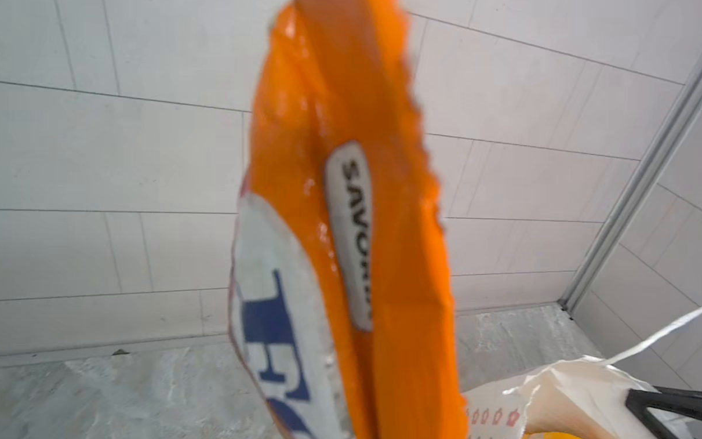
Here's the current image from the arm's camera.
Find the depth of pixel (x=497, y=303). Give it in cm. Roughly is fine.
about 83 cm

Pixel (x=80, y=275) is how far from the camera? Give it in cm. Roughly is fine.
about 56 cm

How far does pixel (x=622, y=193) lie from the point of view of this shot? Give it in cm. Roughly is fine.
about 75 cm

